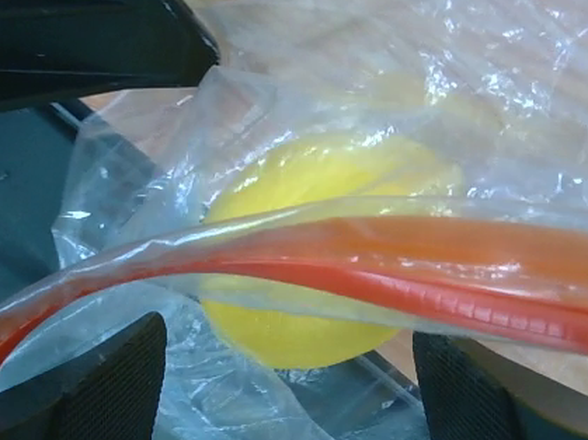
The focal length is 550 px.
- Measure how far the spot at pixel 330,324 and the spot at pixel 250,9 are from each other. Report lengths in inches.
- approx. 4.5 inches
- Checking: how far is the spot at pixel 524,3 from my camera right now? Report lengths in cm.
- approx. 17.6 centimetres
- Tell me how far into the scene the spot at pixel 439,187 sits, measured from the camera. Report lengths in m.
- approx. 0.180 metres
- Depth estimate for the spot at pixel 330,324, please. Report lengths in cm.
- approx. 14.9 centimetres
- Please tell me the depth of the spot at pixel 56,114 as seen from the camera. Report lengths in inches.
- approx. 8.5 inches
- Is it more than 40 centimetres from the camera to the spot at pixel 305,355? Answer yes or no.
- no
